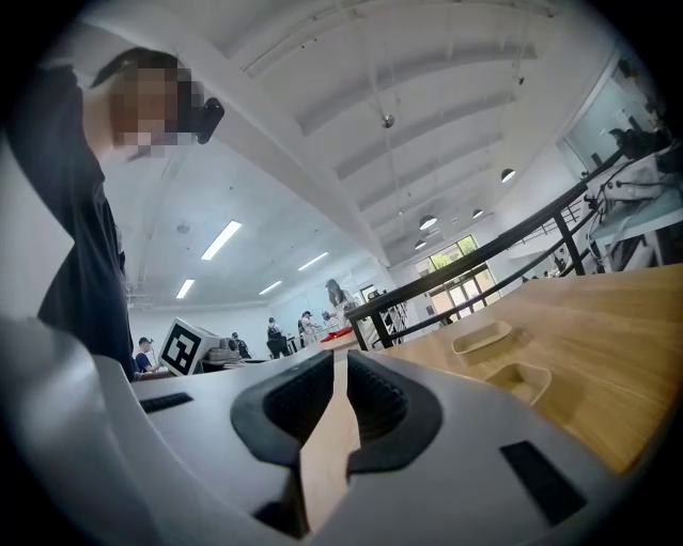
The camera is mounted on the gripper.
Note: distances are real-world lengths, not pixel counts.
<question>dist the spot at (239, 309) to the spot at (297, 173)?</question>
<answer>5932 millimeters.</answer>
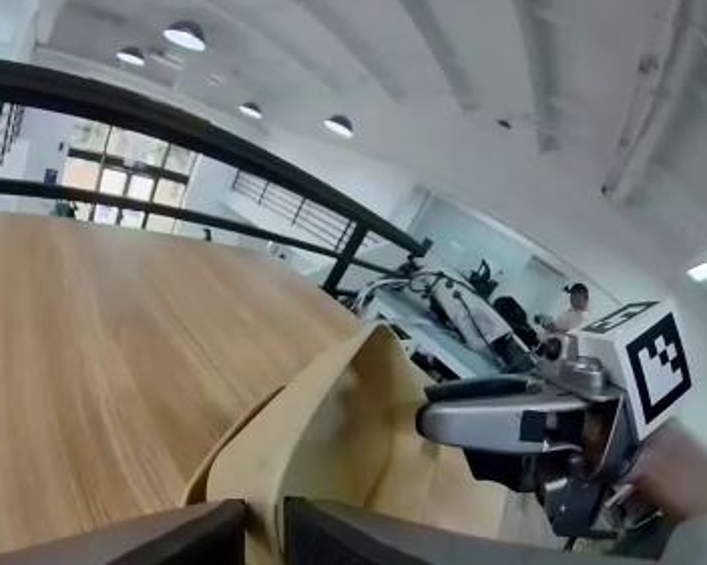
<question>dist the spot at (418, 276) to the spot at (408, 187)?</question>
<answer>5346 millimeters.</answer>
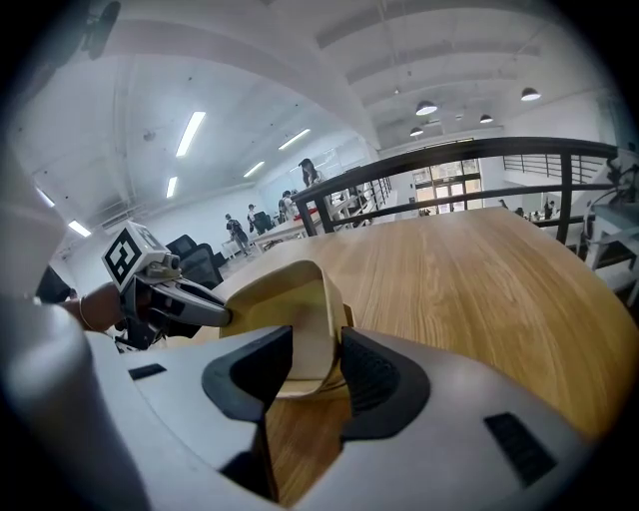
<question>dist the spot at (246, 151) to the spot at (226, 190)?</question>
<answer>1843 millimeters.</answer>
